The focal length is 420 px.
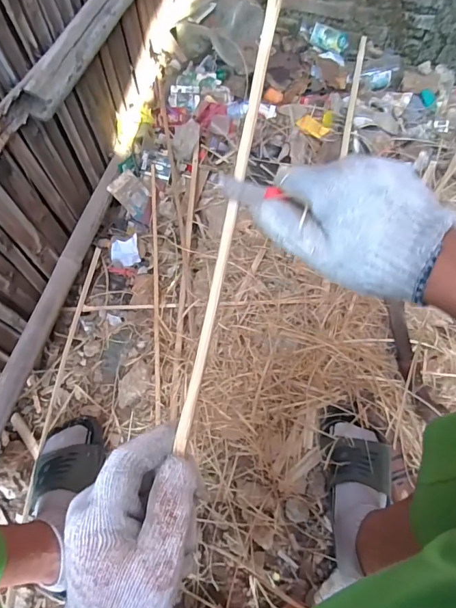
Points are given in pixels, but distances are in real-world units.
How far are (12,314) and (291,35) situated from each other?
1.069 metres

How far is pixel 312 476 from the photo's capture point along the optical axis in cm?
75.3

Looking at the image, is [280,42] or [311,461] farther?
[280,42]

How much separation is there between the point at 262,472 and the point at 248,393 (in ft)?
0.457

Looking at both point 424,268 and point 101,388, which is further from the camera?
point 101,388

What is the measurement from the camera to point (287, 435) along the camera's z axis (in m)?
0.762

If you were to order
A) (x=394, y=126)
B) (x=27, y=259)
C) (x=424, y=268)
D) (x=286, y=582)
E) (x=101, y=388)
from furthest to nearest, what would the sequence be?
(x=394, y=126) > (x=101, y=388) > (x=27, y=259) > (x=286, y=582) > (x=424, y=268)

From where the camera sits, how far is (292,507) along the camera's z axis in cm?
72.7

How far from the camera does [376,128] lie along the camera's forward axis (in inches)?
41.63

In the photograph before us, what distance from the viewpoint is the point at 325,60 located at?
43.72 inches

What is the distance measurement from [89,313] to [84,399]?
0.177 meters

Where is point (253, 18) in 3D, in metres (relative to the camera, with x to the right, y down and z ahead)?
(0.069, -0.776, 1.117)

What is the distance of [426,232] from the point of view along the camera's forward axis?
0.894 feet

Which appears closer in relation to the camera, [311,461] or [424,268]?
[424,268]

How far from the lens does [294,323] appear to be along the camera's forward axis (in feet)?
2.766

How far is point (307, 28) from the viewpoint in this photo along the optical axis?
1.120m

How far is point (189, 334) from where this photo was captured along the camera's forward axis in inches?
33.54

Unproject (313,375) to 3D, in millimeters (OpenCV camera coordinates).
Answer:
(159, 133, 777)

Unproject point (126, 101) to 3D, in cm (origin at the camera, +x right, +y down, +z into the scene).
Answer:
(-25.3, -50.7, 103.8)

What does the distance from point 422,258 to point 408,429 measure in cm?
58.9

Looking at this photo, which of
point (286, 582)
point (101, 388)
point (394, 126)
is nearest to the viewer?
point (286, 582)

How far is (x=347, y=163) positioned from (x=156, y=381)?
24.44 inches

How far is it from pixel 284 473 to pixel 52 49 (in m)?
0.835
